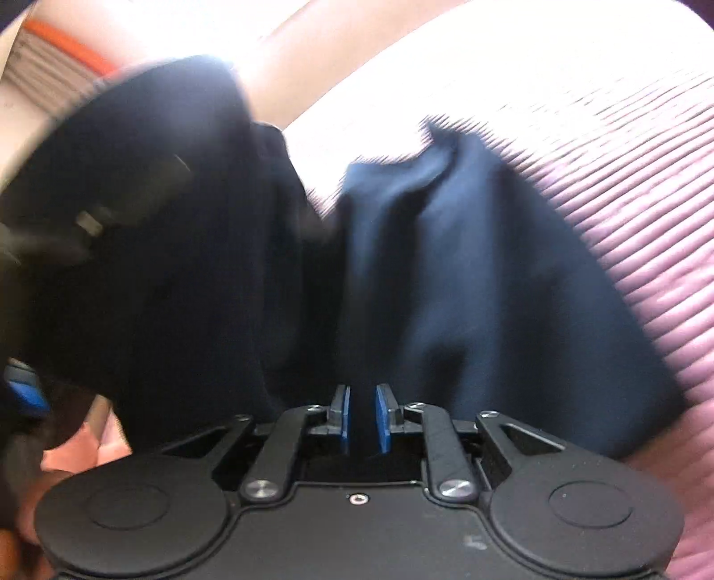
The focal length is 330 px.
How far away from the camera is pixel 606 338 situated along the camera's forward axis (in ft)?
0.43

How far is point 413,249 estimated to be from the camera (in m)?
0.22

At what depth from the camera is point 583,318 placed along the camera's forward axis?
143 millimetres

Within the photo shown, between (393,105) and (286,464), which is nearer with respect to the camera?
(286,464)

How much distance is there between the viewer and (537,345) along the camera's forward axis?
155 mm

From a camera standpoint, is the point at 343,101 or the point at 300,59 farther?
the point at 300,59

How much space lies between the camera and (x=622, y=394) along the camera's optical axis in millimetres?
115

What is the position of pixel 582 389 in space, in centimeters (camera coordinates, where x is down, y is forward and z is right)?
(3.5, 13.1, 10.4)

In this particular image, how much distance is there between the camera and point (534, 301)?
0.533 feet

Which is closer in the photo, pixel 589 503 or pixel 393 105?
pixel 589 503

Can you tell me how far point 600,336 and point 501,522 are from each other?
0.430 feet

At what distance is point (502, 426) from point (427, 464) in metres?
0.03

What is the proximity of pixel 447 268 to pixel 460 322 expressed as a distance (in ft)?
0.12

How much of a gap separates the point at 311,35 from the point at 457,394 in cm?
174.0

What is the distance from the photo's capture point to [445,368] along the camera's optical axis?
17.9 cm

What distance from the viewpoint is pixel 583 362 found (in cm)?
13.5

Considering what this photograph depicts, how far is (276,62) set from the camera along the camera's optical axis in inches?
50.14

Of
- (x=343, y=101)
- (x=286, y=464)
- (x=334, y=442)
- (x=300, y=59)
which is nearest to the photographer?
(x=286, y=464)

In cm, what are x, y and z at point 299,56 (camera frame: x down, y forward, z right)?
(-127.9, 125.7, -31.2)

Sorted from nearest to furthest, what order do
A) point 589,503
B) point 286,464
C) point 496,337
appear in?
point 589,503, point 286,464, point 496,337

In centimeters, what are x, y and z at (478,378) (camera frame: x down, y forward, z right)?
(3.3, 16.6, 6.1)

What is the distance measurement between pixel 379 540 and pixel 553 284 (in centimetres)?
16.2

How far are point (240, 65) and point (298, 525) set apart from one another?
6.212 ft
